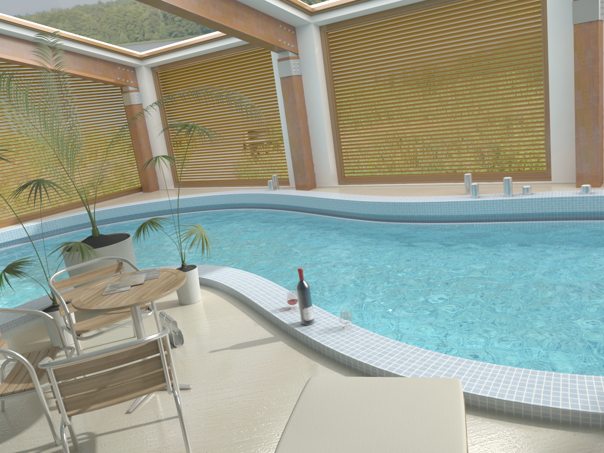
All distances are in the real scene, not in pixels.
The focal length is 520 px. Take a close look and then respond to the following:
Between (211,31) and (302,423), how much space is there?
681 inches

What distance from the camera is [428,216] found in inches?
301

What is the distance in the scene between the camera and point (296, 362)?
140 inches

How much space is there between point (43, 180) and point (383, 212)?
16.6ft

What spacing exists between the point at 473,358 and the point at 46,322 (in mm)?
3383

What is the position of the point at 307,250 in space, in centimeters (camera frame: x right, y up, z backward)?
(7, -33, -712)

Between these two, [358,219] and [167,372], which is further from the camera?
[358,219]

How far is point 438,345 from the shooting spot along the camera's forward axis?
404cm

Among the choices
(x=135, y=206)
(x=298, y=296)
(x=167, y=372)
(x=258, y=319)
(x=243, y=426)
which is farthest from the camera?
(x=135, y=206)

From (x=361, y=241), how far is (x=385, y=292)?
1972 millimetres

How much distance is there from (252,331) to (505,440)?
2.14 metres

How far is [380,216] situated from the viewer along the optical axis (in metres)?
8.14

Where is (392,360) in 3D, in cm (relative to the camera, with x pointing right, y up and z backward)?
(56, -83, -324)

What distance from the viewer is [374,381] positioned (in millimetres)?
2378

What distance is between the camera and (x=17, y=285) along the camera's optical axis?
742 centimetres

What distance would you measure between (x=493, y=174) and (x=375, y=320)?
4943 millimetres

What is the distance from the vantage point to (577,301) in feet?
14.7

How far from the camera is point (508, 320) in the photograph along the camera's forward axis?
4.29 meters

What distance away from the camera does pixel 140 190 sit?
44.7ft

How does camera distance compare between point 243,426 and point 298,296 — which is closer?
point 243,426

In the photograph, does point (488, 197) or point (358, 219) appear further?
point (358, 219)

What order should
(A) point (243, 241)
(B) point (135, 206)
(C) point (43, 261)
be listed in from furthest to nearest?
(B) point (135, 206) > (C) point (43, 261) > (A) point (243, 241)

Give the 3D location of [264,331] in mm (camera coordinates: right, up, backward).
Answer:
(-295, -825, -4123)
